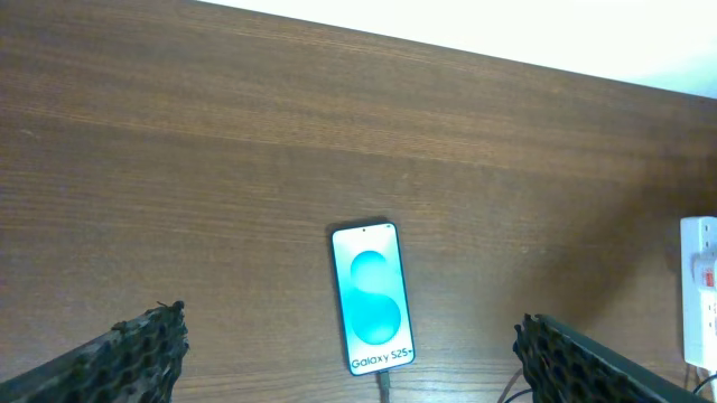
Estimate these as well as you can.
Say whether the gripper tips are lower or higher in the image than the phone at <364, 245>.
lower
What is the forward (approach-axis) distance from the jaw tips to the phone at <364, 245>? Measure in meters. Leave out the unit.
0.266
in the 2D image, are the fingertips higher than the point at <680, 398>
yes
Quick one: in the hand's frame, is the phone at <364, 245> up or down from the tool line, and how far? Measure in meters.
down: 0.145
